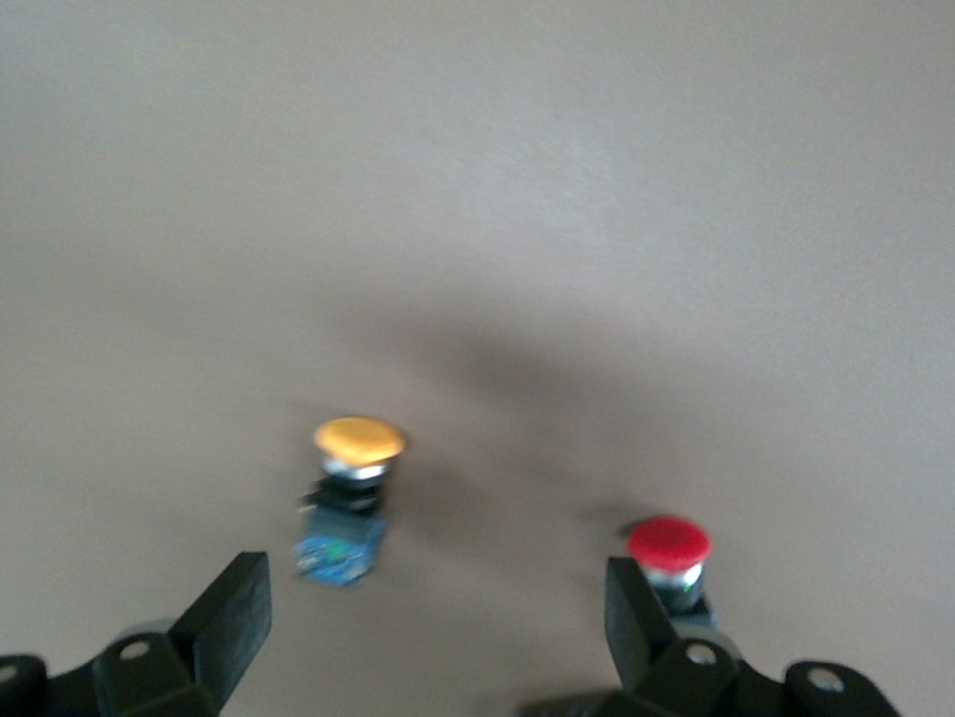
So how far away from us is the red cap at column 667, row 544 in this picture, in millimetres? 277
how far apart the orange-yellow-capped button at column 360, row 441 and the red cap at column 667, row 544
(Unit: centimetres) 15.5
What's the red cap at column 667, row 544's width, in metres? 0.038
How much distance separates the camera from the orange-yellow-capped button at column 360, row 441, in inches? 10.8
